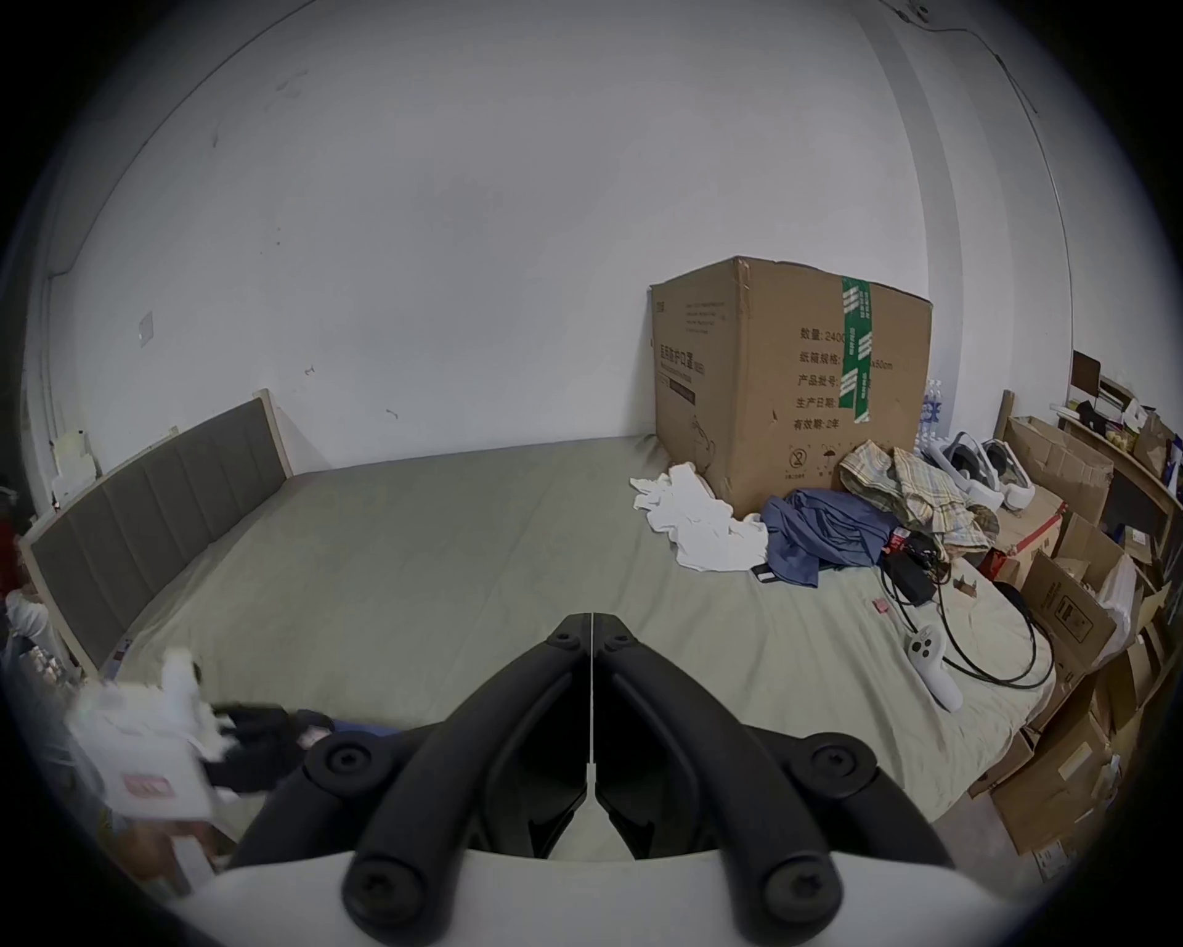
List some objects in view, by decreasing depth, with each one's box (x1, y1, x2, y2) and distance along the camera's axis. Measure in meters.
- white cloth: [630, 462, 768, 572], 0.576 m
- large cardboard box: [652, 258, 932, 517], 0.527 m
- blue cloth: [762, 489, 900, 588], 0.520 m

